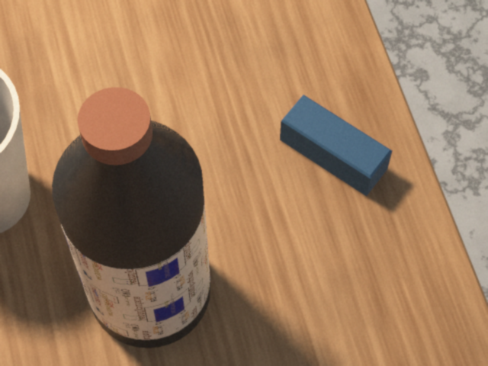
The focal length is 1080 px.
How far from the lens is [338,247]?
25.01 inches

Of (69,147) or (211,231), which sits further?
(211,231)

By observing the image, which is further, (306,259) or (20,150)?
(306,259)

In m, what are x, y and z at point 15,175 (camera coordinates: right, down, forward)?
(-0.125, -0.004, 0.593)

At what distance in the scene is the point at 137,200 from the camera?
470 mm

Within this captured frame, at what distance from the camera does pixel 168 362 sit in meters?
0.604

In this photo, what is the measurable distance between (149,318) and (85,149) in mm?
130

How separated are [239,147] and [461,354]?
0.182 meters

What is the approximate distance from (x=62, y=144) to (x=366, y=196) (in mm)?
188

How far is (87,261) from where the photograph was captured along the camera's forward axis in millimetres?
511

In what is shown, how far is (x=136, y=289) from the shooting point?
0.525m

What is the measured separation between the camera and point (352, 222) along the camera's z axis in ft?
2.108

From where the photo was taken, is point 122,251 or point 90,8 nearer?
point 122,251

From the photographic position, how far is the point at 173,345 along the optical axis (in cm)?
60.8

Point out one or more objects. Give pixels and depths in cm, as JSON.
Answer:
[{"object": "block", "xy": [335, 145], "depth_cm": 63.6}]

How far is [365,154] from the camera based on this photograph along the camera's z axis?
24.94 inches

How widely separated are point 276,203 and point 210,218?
4.0cm

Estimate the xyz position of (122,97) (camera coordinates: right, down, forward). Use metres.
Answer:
(-0.051, -0.036, 0.451)
